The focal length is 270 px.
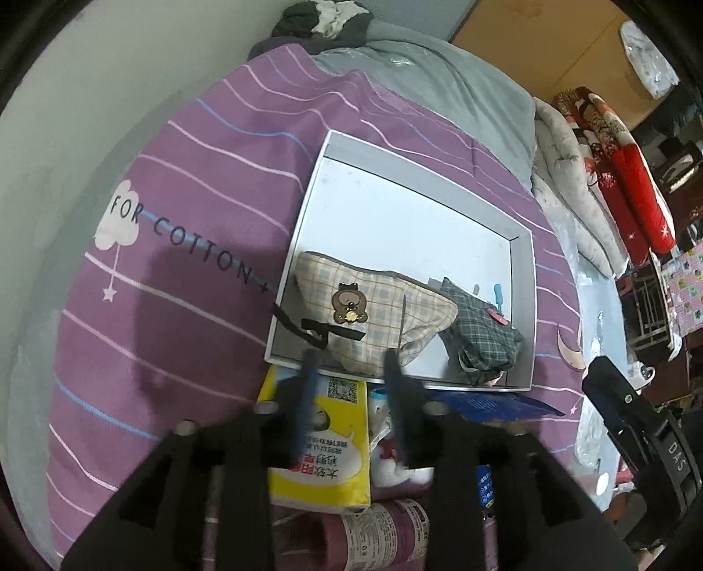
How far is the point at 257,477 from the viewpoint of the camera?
0.052 m

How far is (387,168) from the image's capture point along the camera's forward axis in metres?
0.239

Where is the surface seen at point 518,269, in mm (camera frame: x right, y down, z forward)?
(211, -25, 287)

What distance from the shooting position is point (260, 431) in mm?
69

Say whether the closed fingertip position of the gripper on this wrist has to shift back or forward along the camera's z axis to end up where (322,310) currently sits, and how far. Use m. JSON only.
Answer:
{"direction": "forward", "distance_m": 0.045}

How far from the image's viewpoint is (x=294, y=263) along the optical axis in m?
0.187

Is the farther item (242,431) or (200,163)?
(200,163)

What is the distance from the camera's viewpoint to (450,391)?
0.198m

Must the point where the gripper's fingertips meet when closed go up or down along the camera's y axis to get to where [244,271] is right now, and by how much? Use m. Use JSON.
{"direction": "up", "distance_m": 0.047}

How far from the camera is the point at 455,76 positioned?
1.438 feet

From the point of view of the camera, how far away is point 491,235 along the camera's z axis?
0.970ft

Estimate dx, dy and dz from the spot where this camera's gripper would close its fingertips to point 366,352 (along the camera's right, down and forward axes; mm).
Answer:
(12, 6, 40)

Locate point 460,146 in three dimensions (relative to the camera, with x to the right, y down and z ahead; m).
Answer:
(0.156, -0.200, 0.317)

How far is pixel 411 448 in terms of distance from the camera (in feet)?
0.226

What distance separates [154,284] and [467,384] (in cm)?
26.2

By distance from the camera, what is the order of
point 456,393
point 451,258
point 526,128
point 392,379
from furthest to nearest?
point 526,128, point 451,258, point 456,393, point 392,379

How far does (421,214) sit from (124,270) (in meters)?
0.264

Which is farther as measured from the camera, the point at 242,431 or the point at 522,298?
the point at 522,298

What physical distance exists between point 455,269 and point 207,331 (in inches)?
9.19

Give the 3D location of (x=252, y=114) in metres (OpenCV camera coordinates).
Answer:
(-0.094, -0.173, 0.214)

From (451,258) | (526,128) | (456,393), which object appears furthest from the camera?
(526,128)

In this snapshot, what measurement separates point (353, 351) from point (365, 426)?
0.048 m

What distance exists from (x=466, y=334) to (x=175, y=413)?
0.223m

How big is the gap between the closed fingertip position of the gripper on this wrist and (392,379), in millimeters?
35

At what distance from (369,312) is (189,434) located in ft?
0.446

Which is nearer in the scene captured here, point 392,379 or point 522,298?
point 392,379

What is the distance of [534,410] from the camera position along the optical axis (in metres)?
0.171
